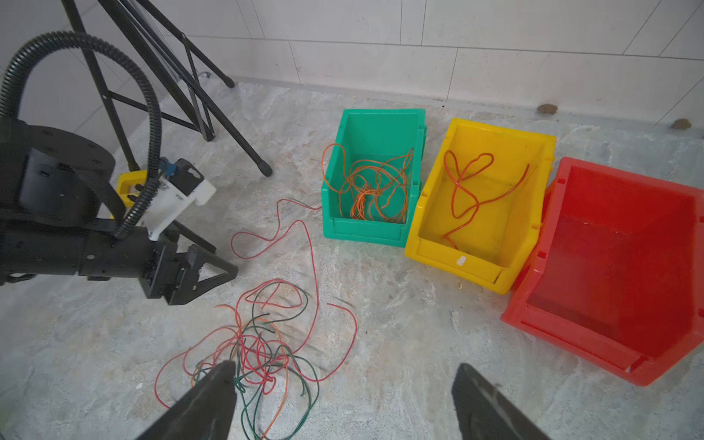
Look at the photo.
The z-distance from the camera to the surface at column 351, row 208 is 39.4 cm.
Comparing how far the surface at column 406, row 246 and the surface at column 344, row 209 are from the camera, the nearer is the surface at column 406, row 246.
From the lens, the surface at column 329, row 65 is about 52.5 cm away.
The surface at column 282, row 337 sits 33.5 cm from the camera.
